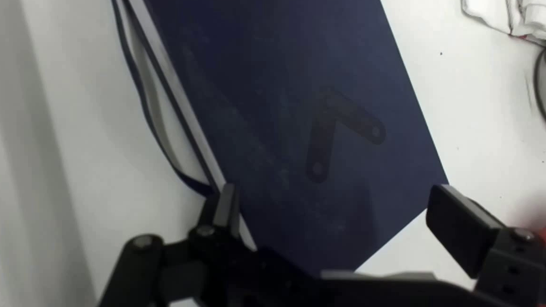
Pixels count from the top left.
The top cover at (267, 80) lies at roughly 16.5 centimeters from the camera.
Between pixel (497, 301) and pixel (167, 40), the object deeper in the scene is pixel (167, 40).
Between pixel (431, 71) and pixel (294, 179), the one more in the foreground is pixel (294, 179).
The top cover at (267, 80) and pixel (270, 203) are 5.8 centimeters apart.
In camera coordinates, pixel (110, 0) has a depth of 16.0 centimeters.
